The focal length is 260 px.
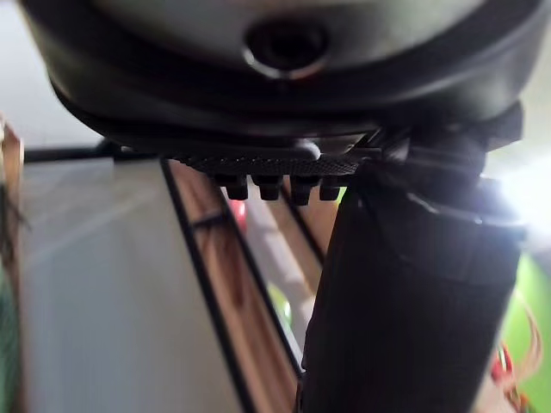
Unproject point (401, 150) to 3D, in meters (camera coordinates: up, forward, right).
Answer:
(0.015, 0.053, 0.024)

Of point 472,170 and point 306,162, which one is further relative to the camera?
point 306,162

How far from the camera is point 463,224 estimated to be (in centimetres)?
4.6

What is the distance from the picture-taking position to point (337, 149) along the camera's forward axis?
6.1 cm

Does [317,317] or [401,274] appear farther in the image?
[317,317]

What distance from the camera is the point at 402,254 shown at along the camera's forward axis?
0.05 metres

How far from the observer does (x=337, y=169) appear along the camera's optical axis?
7.7cm

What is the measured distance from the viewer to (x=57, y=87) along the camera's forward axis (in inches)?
1.92

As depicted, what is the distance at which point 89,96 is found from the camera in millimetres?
48

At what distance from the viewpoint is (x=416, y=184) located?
0.05 metres

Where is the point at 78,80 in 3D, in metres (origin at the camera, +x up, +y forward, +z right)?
(0.025, 0.045, -0.037)

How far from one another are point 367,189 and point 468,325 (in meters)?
0.03

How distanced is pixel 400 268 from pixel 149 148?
62mm

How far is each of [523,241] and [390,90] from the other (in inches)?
1.46

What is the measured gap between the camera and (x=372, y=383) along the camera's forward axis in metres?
0.06

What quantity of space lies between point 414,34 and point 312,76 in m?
0.02

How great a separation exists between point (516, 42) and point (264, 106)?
4.2cm

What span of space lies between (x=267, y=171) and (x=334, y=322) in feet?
0.15

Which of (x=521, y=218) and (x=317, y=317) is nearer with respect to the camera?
(x=521, y=218)

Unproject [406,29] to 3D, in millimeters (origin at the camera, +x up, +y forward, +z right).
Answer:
(29, 39, 18)

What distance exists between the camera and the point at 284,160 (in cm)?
6.9
